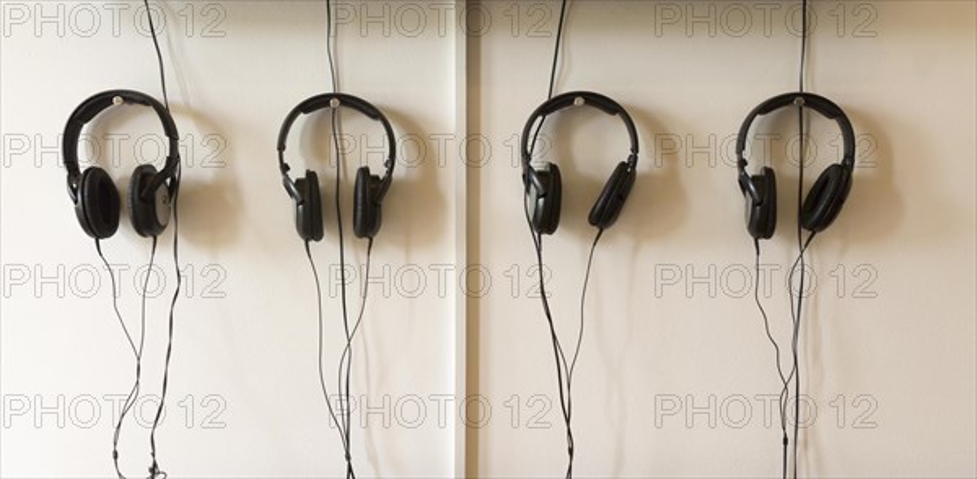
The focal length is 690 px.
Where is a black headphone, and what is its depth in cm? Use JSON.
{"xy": [101, 184], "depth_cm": 93.9}
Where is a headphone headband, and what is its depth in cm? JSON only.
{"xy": [577, 101], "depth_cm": 95.9}
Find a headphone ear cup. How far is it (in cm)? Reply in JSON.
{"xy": [148, 207], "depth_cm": 93.6}
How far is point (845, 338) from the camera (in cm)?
103.1
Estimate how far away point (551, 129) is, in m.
1.014
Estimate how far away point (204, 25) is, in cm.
100.5
